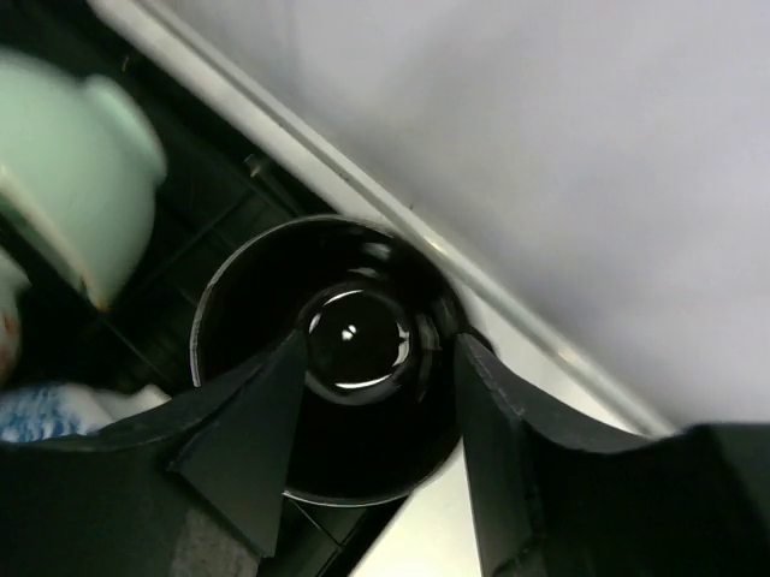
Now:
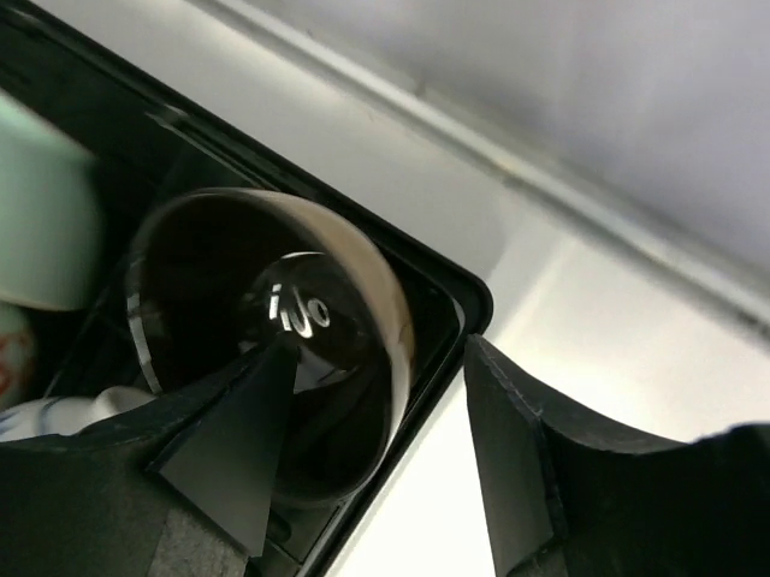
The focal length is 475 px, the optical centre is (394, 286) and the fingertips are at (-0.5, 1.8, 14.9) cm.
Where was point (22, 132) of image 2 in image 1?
[139, 142]
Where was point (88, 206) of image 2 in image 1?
[149, 220]
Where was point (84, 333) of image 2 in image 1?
[91, 335]
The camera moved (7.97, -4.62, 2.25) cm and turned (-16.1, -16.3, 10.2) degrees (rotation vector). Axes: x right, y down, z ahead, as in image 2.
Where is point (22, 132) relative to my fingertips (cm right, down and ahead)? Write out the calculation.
Same point in image 1: (139, 142)
Lens distortion: small
Without the rotation = (139, 142) rotated by (16.1, 16.3, -10.2) degrees = (243, 44)
Shift in x = 243 − 22 = 221 px
Pixels from centre = 243 − 394 = -151 px
Depth = (focal length × move right − pixels from centre × move ahead) / shift = (475 × 7.97 − (-151) × 2.25) / 221 = (3785.75 − (-339.75)) / 221 = 4125.5 / 221 = 18.7 cm
Right of the camera ≈ -14.9 cm
Down from the camera ≈ -6.1 cm
Offset = (right, down, depth) − fingertips = (-14.9, -6.1, 18.7) − (-0.5, 1.8, 14.9) = (-14.4, -7.9, 3.8) cm
Between the fingers? no
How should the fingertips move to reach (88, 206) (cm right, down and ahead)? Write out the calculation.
Same point in image 1: (149, 220)
Lens distortion: small
Without the rotation = (149, 220) rotated by (16.1, 16.3, -10.2) degrees = (273, 122)
Shift in x = 273 − 88 = 185 px
Pixels from centre = 273 − 394 = -121 px
Depth = (focal length × move right − pixels from centre × move ahead) / shift = (475 × 7.97 − (-121) × 2.25) / 185 = (3785.75 − (-272.25)) / 185 = 4058 / 185 = 21.9 cm
Right of the camera ≈ -14.3 cm
Down from the camera ≈ -3.7 cm
Offset = (right, down, depth) − fingertips = (-14.3, -3.7, 21.9) − (-0.5, 1.8, 14.9) = (-13.8, -5.5, 7.0) cm
Between the fingers? no
